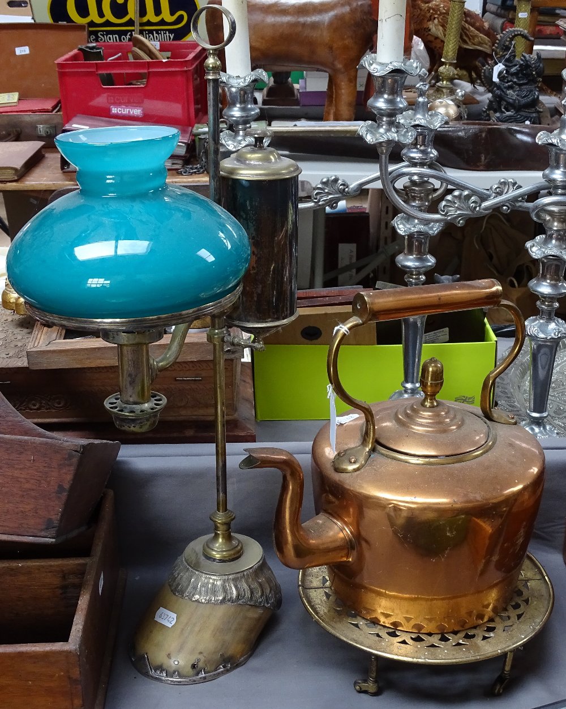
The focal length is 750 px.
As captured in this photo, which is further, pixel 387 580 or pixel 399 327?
pixel 399 327

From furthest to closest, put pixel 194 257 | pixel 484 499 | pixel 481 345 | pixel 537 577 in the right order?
pixel 481 345
pixel 537 577
pixel 484 499
pixel 194 257

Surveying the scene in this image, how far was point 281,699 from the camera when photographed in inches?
26.5

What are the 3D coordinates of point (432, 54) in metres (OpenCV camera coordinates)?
(0.37, -0.74, 1.83)

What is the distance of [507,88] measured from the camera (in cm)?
141

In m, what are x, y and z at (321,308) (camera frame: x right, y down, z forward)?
(0.06, -0.07, 1.18)

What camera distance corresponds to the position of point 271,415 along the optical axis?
4.00 ft

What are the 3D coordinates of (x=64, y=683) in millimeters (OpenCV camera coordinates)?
(-177, 267, 605)

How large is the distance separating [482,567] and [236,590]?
9.2 inches

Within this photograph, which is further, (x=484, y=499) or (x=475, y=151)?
(x=475, y=151)

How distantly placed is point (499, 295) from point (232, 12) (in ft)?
1.24

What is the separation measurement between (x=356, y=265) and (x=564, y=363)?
62 cm

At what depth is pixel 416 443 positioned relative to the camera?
2.08ft

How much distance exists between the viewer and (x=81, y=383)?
95 centimetres

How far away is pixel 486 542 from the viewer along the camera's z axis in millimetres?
612

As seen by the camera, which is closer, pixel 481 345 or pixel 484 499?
pixel 484 499

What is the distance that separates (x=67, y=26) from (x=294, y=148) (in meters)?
1.08

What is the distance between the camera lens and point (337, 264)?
1.85 metres

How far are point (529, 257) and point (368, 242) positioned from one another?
383 mm

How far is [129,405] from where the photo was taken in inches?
23.2

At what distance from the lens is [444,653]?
24.3 inches

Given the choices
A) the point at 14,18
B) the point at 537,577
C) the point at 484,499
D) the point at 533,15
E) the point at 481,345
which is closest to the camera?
the point at 484,499

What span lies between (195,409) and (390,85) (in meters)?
0.48
